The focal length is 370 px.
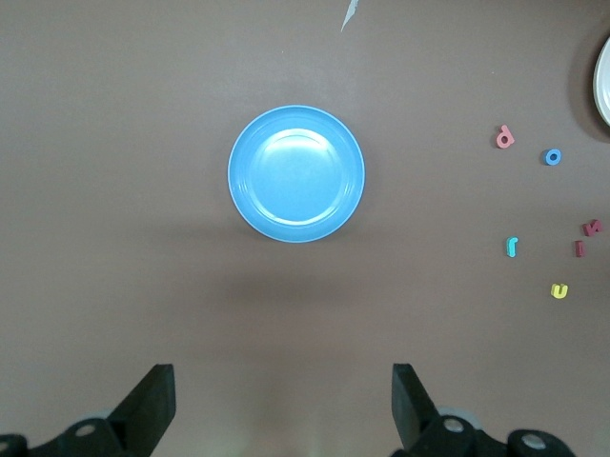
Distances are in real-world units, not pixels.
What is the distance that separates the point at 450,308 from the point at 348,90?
1.278 feet

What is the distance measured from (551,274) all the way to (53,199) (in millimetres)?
798

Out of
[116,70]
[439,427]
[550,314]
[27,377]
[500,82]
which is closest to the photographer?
[439,427]

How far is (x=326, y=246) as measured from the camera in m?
0.58

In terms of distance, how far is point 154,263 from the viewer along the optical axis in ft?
1.85

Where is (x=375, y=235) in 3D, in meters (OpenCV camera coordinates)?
(0.106, 0.005, 0.583)

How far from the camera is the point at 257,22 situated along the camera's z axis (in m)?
0.51

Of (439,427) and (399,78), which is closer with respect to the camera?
(439,427)

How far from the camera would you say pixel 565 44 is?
1.777ft

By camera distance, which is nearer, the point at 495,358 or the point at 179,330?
the point at 179,330

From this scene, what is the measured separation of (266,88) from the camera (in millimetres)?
525

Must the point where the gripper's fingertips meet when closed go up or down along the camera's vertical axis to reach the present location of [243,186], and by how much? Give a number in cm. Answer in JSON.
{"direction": "up", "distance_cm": 13.0}

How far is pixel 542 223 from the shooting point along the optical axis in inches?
23.65

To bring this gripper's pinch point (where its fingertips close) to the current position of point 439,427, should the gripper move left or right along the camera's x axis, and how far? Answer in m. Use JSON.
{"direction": "right", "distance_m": 0.048}

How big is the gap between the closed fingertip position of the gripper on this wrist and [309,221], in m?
0.41

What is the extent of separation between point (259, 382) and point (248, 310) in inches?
5.13

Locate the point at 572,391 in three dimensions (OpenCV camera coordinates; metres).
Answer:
(0.487, 0.293, 0.674)

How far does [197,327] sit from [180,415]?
0.540ft

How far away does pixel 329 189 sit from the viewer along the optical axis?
55.6 centimetres

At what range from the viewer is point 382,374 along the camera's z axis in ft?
2.08

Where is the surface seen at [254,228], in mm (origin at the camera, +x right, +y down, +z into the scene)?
(-82, -6, 565)

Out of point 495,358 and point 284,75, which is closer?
point 284,75

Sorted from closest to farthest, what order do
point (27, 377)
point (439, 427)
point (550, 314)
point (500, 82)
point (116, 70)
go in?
1. point (439, 427)
2. point (116, 70)
3. point (500, 82)
4. point (27, 377)
5. point (550, 314)

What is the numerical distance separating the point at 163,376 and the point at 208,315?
0.47 meters

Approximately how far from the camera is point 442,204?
22.86 inches

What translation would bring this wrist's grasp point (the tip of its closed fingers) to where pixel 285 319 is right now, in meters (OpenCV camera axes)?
(-0.026, 0.078, 0.435)

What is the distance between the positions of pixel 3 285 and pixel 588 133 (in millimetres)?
932
